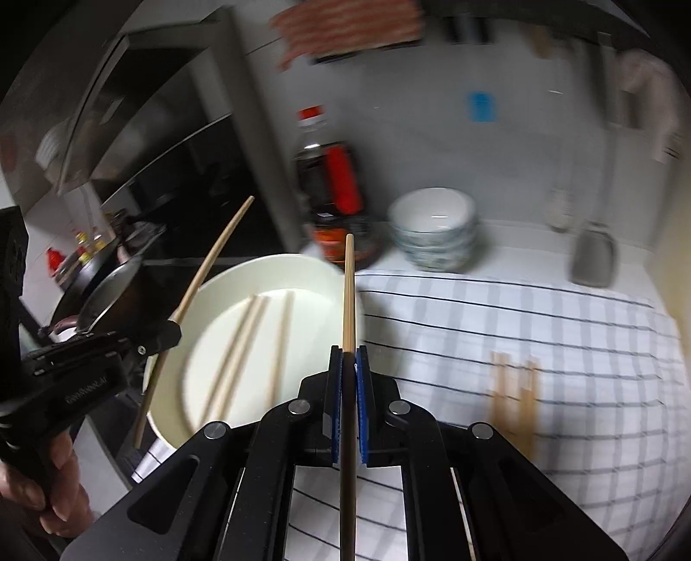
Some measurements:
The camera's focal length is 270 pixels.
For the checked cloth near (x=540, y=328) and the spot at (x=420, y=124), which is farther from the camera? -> The spot at (x=420, y=124) is the more distant one.
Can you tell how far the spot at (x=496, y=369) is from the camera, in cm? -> About 25.7 centimetres from the camera.
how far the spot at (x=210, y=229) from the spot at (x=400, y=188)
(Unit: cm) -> 41.2 centimetres or so.
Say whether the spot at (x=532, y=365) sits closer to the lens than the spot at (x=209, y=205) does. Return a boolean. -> True
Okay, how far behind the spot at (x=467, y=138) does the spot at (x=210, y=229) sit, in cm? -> By about 22.2 centimetres.
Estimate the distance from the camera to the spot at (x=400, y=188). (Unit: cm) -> It's 41.0 centimetres away.
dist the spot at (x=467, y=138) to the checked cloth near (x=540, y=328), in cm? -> Roughly 27.8 centimetres in a straight line.
